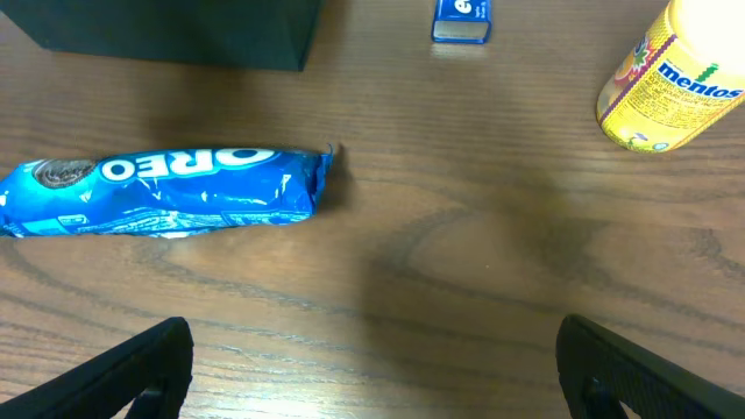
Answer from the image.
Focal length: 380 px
Fingertips to the small blue packet seen at x=461, y=23: how far?
A: 2.4 inches
B: 4.6 inches
C: 17.7 inches
D: 9.0 inches
D: 9.0 inches

Where does the blue snack packet seen at x=169, y=193 sit, left or right, with respect to the gripper?
A: left
B: right
A: left

